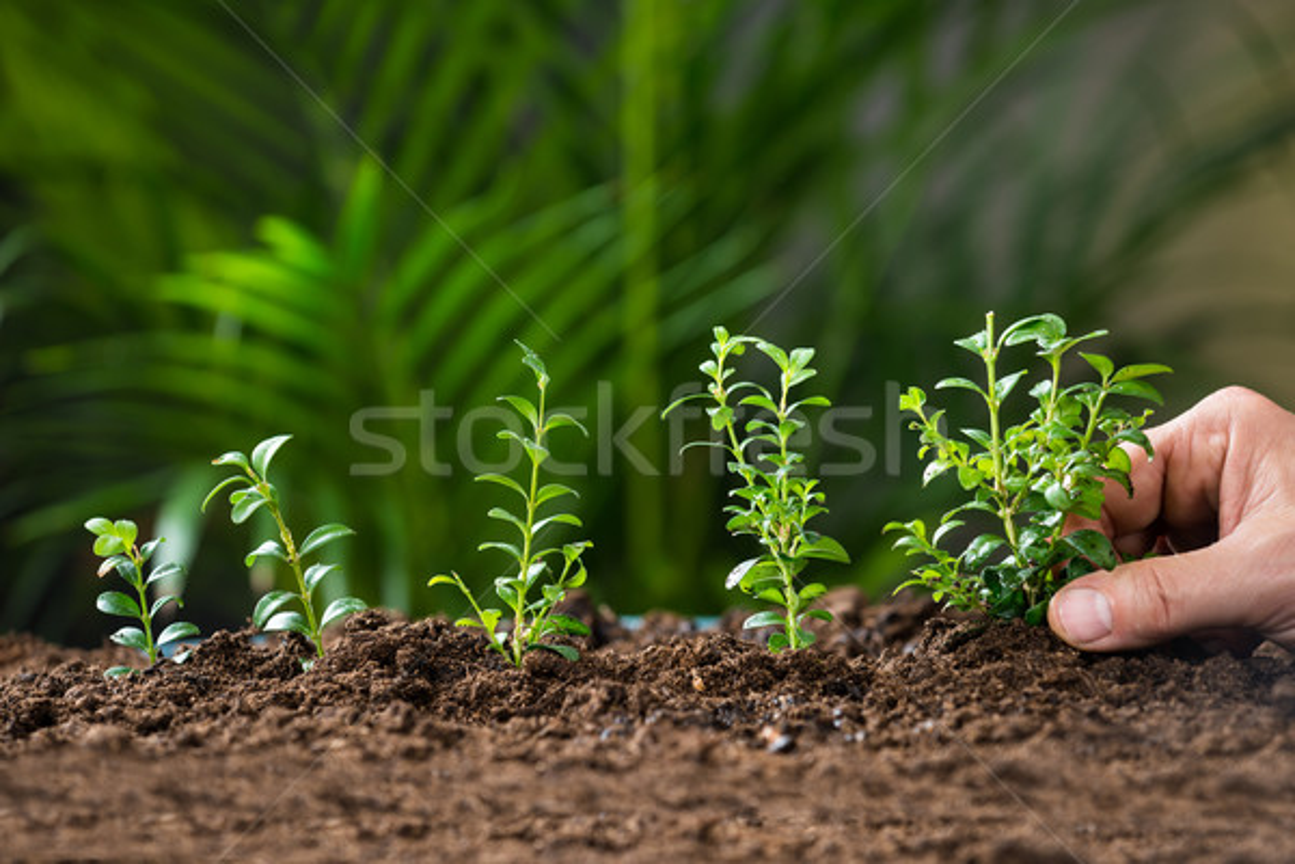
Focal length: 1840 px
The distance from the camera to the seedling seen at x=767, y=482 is 0.486 m.
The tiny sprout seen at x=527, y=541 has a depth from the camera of 0.469 m.
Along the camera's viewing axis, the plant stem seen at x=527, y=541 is 0.469 m out.
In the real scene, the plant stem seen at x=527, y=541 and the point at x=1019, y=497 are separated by 0.126 m, point to point.
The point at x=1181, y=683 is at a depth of 0.442 m.
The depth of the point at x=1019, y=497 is 0.468 m.
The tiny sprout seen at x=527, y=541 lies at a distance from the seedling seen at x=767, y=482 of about 0.066 m.
